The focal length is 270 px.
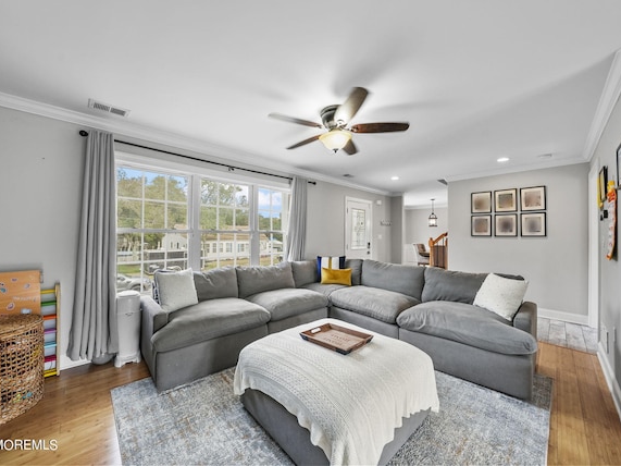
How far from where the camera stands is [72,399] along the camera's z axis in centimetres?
207

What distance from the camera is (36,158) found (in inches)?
94.1

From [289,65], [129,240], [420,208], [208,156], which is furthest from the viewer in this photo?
[420,208]

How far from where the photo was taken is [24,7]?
54.4 inches

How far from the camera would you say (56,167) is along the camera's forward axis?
249cm

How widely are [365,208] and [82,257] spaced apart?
5.43m

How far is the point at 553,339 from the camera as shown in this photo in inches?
141

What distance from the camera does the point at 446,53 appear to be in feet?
6.03

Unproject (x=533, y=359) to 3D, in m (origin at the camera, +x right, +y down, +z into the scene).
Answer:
(1.83, 1.05, 2.36)

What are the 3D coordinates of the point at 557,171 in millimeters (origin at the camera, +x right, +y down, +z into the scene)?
(3819, -956, 4458)

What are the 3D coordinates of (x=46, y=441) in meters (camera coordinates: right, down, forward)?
(-1.68, 1.32, 1.65)

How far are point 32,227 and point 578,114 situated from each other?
5.28 metres

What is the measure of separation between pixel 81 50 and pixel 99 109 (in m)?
0.93

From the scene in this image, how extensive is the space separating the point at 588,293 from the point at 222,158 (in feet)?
18.3

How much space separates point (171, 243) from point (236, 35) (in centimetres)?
254

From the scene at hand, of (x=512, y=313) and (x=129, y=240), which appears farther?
(x=129, y=240)

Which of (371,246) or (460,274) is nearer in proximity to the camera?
(460,274)

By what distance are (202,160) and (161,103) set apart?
1.13 m

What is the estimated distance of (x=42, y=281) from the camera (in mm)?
2398

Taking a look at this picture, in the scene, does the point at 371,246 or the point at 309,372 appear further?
the point at 371,246

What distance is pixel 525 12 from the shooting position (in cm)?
152

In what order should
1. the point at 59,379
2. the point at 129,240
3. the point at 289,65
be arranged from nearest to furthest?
the point at 289,65 → the point at 59,379 → the point at 129,240

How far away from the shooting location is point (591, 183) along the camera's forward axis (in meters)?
4.02
